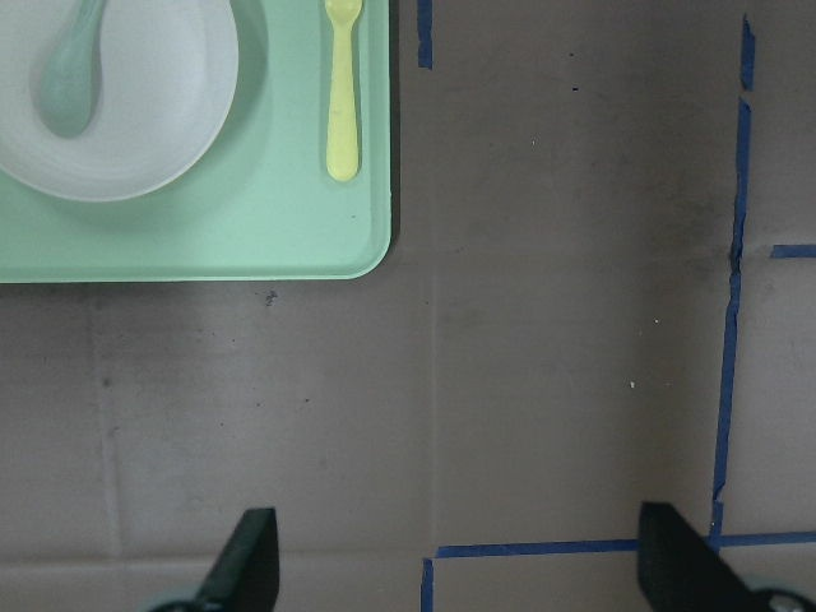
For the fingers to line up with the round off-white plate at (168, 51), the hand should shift 180 millimetres left.
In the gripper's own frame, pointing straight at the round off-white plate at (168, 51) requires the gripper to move up.
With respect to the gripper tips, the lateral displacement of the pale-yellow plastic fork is 58 millimetres left.
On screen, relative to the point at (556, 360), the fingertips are lower.
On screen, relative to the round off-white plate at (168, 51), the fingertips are lower.
